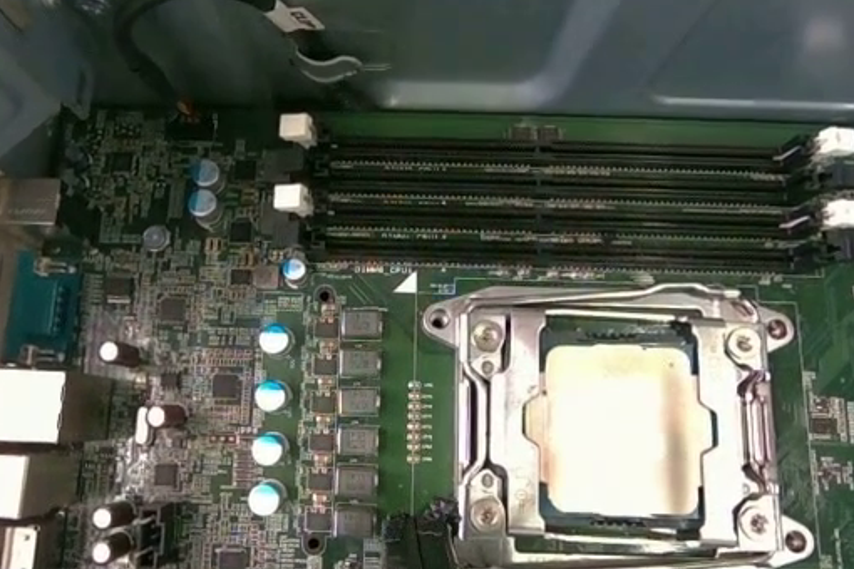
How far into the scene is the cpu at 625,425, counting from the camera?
17.2 cm
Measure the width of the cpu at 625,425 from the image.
4.9 cm
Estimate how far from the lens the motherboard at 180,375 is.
18.4 cm
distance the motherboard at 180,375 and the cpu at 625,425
12.1 cm
